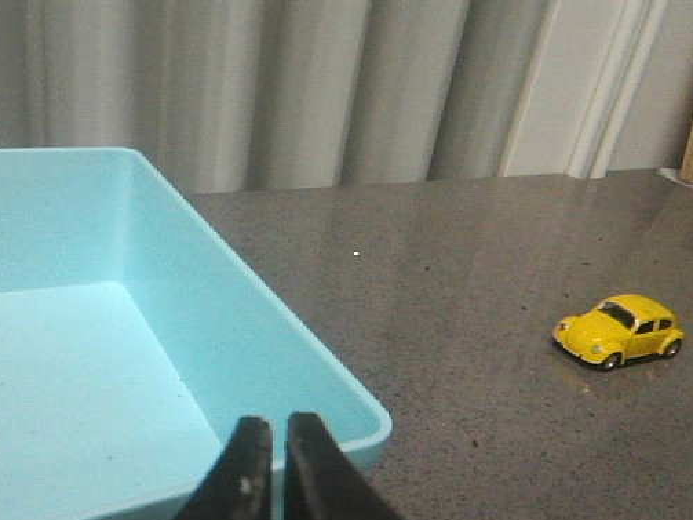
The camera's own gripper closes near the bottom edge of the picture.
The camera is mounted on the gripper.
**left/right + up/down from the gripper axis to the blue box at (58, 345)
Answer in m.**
Shift 0.130 metres left and 0.099 metres down.

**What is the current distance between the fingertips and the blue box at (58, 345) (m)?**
0.330 metres, roughly.

